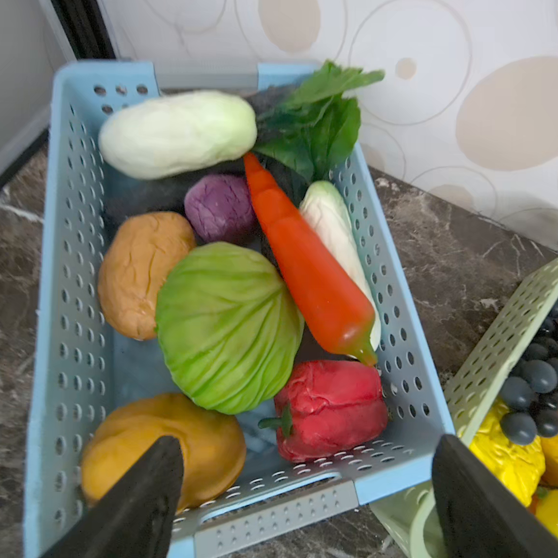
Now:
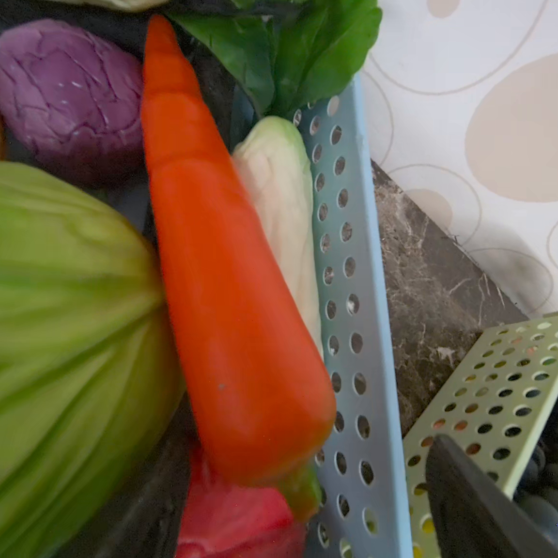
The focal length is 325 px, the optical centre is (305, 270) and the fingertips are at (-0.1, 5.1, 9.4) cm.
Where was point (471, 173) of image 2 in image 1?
[472, 162]
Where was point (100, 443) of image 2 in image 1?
[275, 338]
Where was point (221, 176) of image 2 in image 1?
[297, 222]
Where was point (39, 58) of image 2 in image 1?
[206, 195]
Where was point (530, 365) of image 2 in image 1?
[546, 288]
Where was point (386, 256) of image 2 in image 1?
[420, 242]
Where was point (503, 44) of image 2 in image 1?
[455, 78]
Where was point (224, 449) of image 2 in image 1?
[324, 334]
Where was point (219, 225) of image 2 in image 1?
[301, 244]
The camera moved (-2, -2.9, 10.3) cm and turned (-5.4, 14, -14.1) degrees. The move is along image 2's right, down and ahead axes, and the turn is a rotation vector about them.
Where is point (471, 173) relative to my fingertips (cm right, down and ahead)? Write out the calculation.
Same point in image 1: (472, 162)
Lens distortion: small
Without the rotation = (472, 162) rotated by (5.4, -14, 14.1) degrees = (408, 172)
Shift in x = 408 - 471 = -63 px
Pixels from centre = 408 - 305 = 103 px
Depth = (focal length * move right - pixels from centre * move ahead) / shift = (325 * (-2) - 103 * 10.3) / (-63) = (-650 - 1060.9) / (-63) = -1710.9 / (-63) = 27.2 cm
Right of the camera ~ 14.0 cm
Down from the camera ~ -7.6 cm
From the fingertips = (right, down, depth) - fingertips = (14.0, -7.6, 27.2) - (-0.1, 5.1, 9.4) = (14.1, -12.7, 17.8) cm
Between the fingers? no
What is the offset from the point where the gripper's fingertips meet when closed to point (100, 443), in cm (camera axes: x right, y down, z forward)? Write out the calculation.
Same point in image 1: (275, 338)
Lens distortion: small
Without the rotation = (275, 338) rotated by (5.4, -14, 14.1) degrees = (180, 290)
Shift in y = 290 - 443 = -153 px
Pixels from centre = 290 - 270 = 20 px
Depth = (focal length * move down - pixels from centre * move ahead) / shift = (325 * (-2.9) - 20 * 10.3) / (-153) = (-942.5 - 206) / (-153) = -1148.5 / (-153) = 7.5 cm
Right of the camera ~ -4.7 cm
Down from the camera ~ 3.7 cm
From the fingertips = (right, down, depth) - fingertips = (-4.7, 3.7, 7.5) - (-0.1, 5.1, 9.4) = (-4.6, -1.4, -1.9) cm
Between the fingers? no
